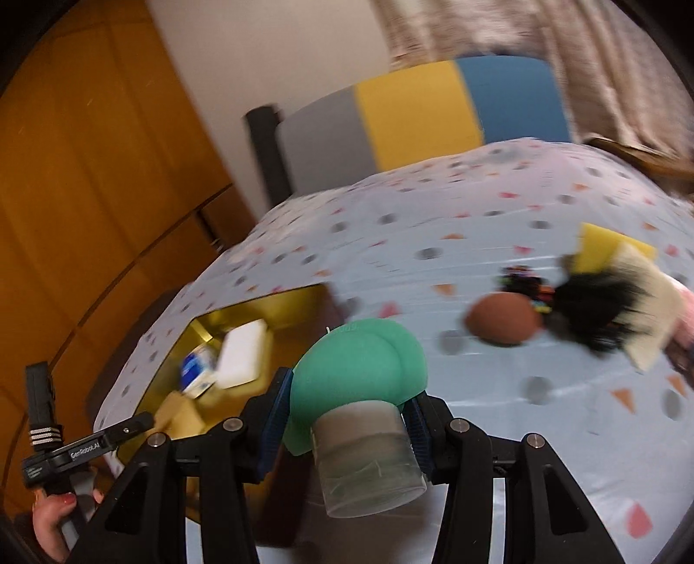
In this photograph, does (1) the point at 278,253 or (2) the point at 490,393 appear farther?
(1) the point at 278,253

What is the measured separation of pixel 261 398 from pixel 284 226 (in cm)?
66.4

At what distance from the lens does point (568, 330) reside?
0.648 feet

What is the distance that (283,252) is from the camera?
1.898ft

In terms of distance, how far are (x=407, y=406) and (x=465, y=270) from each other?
264mm

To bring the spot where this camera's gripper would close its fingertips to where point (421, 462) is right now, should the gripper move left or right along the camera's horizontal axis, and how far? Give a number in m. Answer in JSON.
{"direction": "right", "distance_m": 0.025}

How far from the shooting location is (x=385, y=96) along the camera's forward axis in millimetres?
715

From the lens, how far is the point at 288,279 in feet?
1.550

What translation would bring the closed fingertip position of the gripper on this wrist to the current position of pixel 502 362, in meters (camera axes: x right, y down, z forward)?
(0.143, 0.018, 0.079)

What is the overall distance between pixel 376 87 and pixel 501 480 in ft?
3.455

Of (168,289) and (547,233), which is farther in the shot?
(168,289)

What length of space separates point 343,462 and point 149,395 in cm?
37.1

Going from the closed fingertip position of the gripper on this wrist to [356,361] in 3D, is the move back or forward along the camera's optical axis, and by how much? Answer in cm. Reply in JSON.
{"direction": "back", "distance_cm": 2.3}

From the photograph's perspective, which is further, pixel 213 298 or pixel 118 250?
pixel 118 250

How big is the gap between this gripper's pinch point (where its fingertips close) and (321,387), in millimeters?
28

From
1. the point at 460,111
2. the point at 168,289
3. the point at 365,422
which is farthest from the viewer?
the point at 168,289

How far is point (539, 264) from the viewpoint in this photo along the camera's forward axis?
0.273 meters

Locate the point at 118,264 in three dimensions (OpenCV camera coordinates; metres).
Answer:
(-0.872, -0.146, 0.744)

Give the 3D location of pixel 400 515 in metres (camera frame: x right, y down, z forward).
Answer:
(0.039, 0.152, 0.143)

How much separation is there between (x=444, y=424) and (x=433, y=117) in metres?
0.942

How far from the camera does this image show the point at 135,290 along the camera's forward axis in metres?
0.814

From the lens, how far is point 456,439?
0.232ft

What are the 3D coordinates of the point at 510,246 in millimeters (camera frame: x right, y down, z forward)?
(234, -79, 319)

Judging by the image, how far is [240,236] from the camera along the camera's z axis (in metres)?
1.380

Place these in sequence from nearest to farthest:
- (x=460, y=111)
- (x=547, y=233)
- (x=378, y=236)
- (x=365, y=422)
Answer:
(x=365, y=422) < (x=547, y=233) < (x=378, y=236) < (x=460, y=111)

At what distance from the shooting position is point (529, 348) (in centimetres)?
20.7

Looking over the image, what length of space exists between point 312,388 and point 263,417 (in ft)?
0.085
